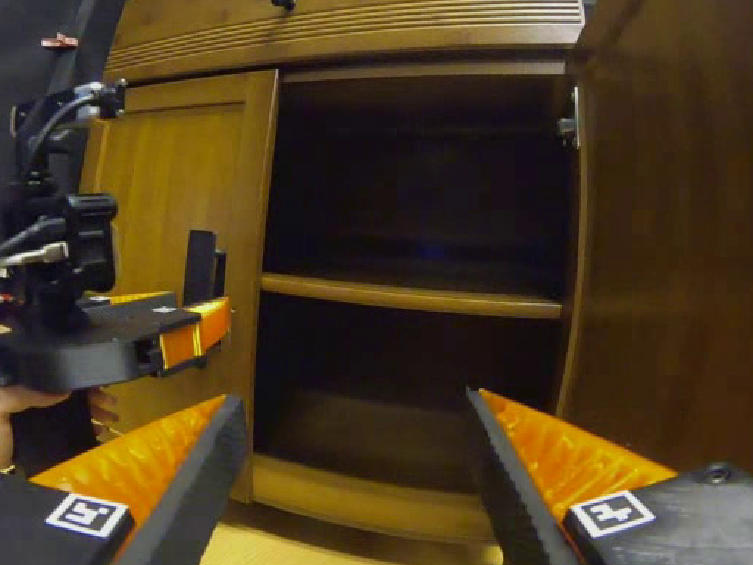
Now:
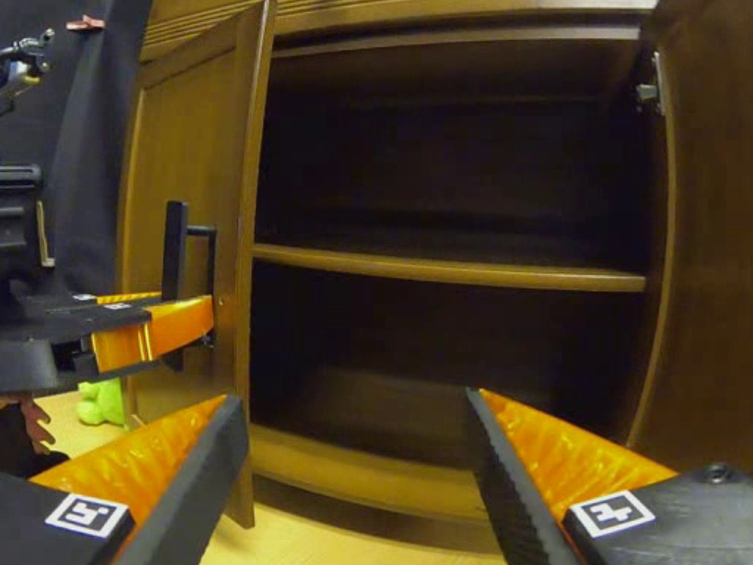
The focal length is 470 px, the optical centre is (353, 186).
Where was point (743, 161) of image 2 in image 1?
[638, 194]
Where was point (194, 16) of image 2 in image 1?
[153, 44]
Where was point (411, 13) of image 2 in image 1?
[347, 49]
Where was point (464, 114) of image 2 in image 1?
[412, 142]
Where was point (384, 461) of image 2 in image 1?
[321, 474]
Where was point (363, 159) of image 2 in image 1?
[314, 184]
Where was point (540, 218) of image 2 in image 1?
[483, 244]
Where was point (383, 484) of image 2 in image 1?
[317, 496]
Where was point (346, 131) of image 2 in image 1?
[299, 157]
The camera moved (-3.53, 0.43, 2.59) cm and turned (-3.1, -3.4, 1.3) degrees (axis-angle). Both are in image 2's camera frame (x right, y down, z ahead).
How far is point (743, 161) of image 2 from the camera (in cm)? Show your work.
In image 1: (638, 194)
Lens distortion: too large to triangulate
Depth ≈ 17.5 cm
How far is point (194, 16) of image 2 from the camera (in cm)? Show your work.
In image 1: (153, 44)
Lens distortion: too large to triangulate
Depth ≈ 49.9 cm
